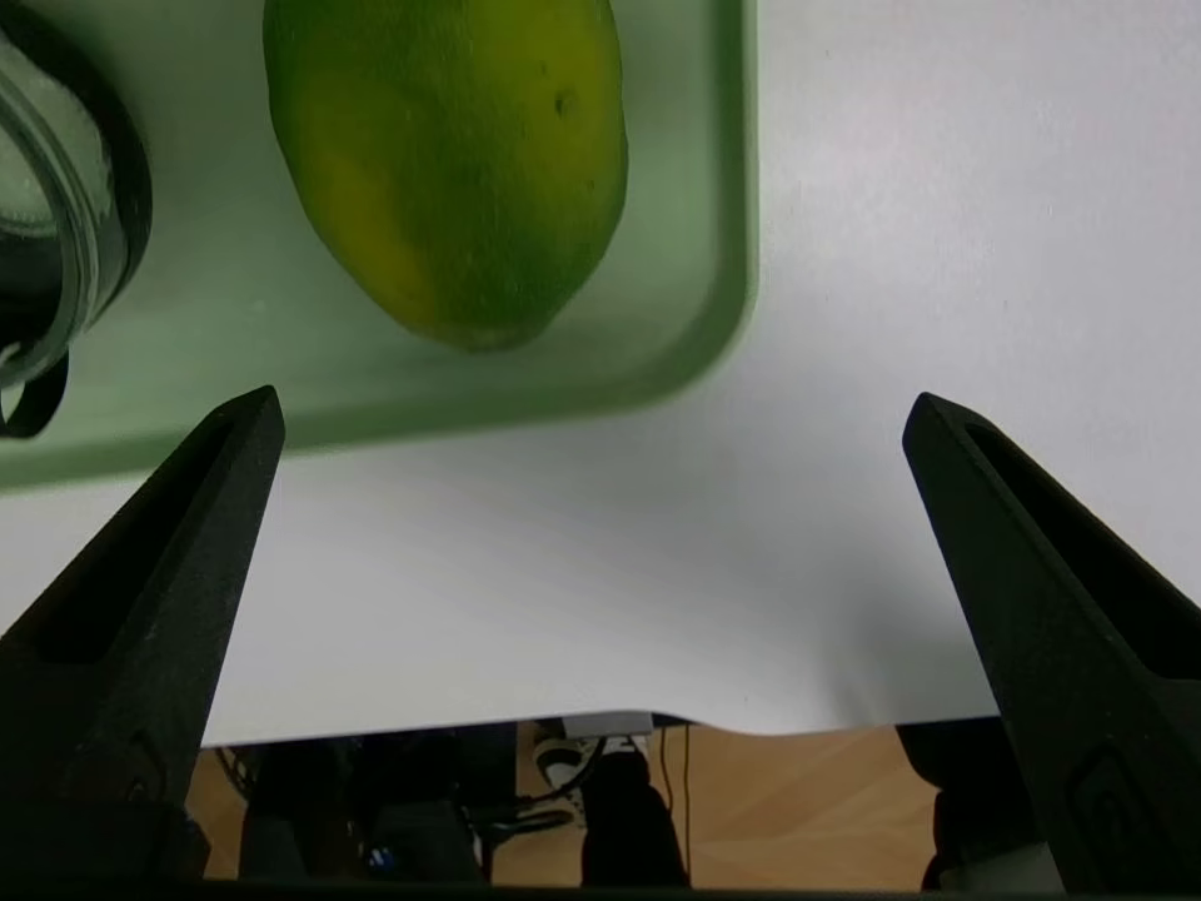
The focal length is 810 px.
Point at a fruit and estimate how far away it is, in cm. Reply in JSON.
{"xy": [453, 164], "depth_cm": 12.7}
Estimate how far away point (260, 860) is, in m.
0.369
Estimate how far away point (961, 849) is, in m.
0.315
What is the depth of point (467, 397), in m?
0.224
